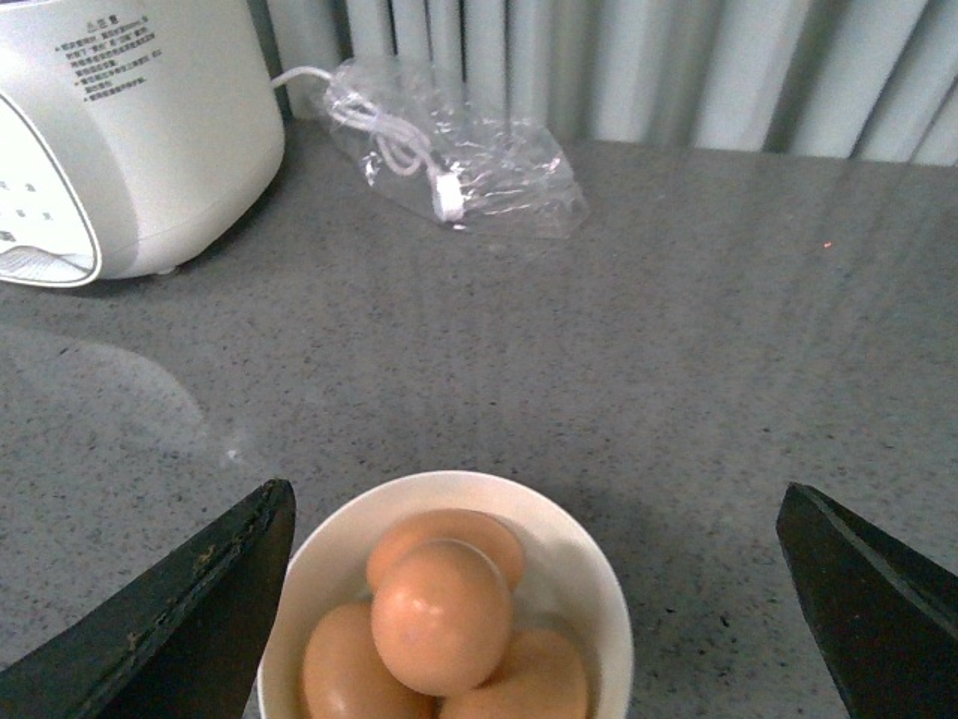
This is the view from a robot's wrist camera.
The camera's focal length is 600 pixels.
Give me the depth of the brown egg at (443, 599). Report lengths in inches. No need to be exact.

about 7 in

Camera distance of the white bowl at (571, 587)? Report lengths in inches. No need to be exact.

about 9 in

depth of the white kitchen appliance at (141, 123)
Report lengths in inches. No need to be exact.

about 12 in

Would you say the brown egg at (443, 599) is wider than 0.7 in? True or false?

true

